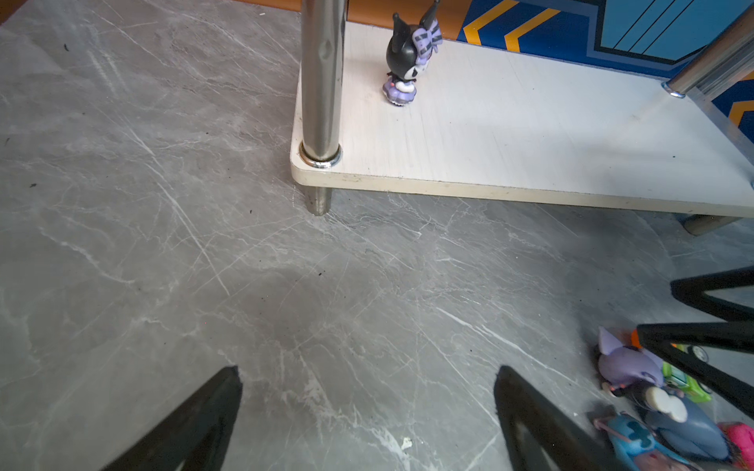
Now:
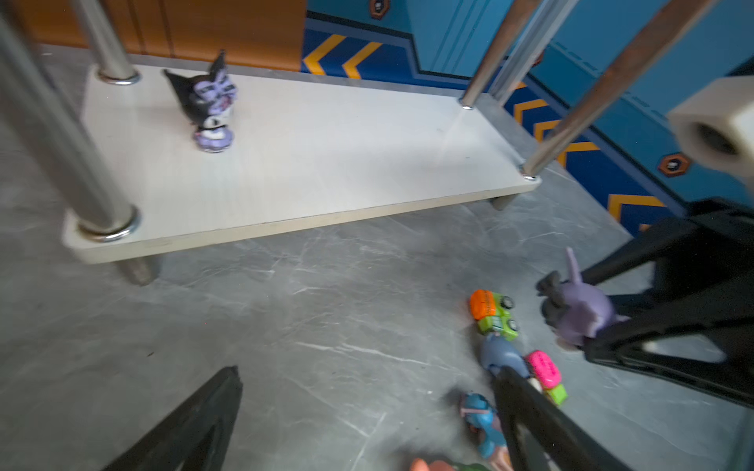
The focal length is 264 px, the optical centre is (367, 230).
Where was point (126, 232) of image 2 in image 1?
[329, 163]
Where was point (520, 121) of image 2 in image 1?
[738, 125]
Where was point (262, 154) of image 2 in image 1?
[438, 114]
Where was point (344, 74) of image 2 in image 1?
[503, 46]
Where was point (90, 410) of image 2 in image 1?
[278, 303]
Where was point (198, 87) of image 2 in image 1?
[415, 34]
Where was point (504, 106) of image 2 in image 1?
[714, 102]
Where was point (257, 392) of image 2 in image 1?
[399, 339]
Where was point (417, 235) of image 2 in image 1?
[575, 237]
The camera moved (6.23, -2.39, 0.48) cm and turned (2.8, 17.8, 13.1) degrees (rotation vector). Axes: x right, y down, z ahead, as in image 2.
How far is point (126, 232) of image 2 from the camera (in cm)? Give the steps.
Same point in image 1: (329, 163)
Lens distortion: small
Corrected for the turn = (329, 163) rotated by (-2.8, -17.8, -13.1) degrees = (225, 191)
Disparity in x = 225 − 126 = 99 px
Pixels from centre = 225 − 367 = -142 px
Depth = (focal length × move right − pixels from centre × move ahead) / disparity = (264 × 6.23 − (-142) × 0.48) / 99 = (1644.72 − (-68.16)) / 99 = 1712.88 / 99 = 17.3 cm
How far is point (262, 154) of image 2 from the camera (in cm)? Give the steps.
Same point in image 1: (438, 114)
Lens distortion: small
Corrected for the turn = (438, 114) rotated by (-2.8, -17.8, -13.1) degrees = (329, 128)
Disparity in x = 329 − 262 = 67 px
Pixels from centre = 329 − 367 = -38 px
Depth = (focal length × move right − pixels from centre × move ahead) / disparity = (264 × 6.23 − (-38) × 0.48) / 67 = (1644.72 − (-18.24)) / 67 = 1662.96 / 67 = 24.8 cm
